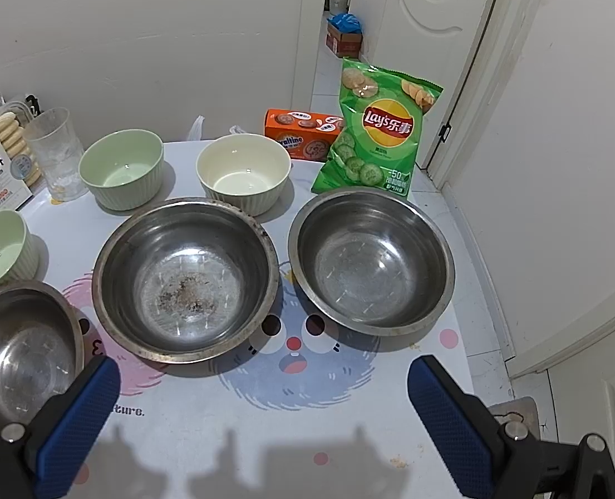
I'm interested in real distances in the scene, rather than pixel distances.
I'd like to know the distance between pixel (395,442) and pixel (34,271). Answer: Somewhere around 17.9 in.
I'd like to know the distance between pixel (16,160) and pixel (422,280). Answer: Somewhere around 22.6 in.
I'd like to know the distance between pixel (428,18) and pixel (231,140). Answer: Somewhere around 54.5 in.
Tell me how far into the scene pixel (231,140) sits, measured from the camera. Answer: It's roughly 16.5 in from the lens.
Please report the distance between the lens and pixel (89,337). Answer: The depth is 11.9 in.
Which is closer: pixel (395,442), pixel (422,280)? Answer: Pixel (395,442).
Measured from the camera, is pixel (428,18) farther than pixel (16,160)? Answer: yes
